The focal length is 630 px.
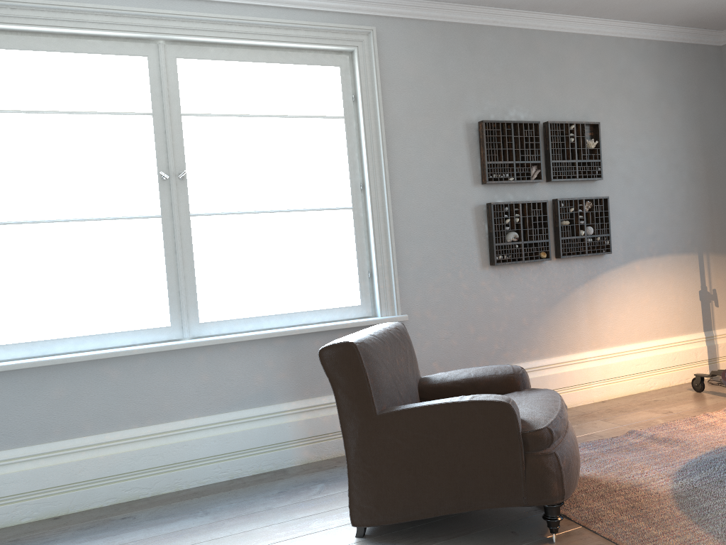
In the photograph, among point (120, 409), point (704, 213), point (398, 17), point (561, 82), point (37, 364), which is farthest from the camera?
point (704, 213)

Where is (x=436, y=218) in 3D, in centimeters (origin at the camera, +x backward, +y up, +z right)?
(-404, 32, 47)

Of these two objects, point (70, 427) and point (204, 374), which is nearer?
point (70, 427)

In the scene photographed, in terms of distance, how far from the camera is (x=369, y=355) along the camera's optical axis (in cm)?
251

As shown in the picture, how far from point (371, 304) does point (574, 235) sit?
62.2 inches

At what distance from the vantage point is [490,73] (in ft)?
14.0

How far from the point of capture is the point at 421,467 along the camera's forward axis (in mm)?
2393

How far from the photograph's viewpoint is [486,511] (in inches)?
105

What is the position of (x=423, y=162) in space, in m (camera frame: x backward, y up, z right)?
(-4.02, 0.67, 0.39)

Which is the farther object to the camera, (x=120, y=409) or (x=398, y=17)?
(x=398, y=17)

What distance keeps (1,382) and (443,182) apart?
108 inches

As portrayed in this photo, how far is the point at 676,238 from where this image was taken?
4879 millimetres

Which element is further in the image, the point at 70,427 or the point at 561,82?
the point at 561,82

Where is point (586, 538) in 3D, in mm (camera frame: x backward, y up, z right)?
(-2334, -1001, 830)

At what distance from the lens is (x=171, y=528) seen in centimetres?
279

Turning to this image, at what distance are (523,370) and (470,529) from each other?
0.80 meters

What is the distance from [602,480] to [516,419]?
2.90ft

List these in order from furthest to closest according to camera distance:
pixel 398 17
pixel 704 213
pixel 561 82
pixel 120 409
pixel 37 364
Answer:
pixel 704 213 > pixel 561 82 > pixel 398 17 > pixel 120 409 > pixel 37 364

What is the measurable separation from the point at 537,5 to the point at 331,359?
302cm

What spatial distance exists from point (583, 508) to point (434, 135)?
2.41 m

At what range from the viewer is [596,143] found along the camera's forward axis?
4.49 meters

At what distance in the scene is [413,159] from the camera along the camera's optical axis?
13.1 feet

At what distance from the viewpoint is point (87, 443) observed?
125 inches
